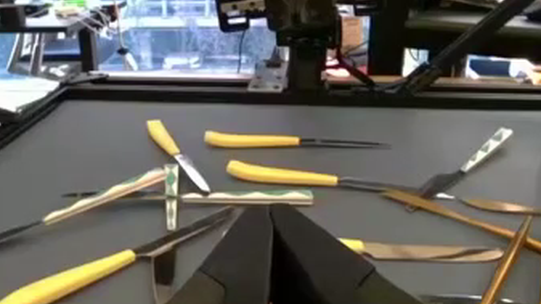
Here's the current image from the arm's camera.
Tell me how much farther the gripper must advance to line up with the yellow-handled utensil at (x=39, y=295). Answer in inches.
7.6
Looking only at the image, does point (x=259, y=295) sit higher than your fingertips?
no
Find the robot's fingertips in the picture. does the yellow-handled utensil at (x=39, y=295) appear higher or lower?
lower
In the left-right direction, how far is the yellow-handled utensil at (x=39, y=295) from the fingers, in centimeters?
13.0 left
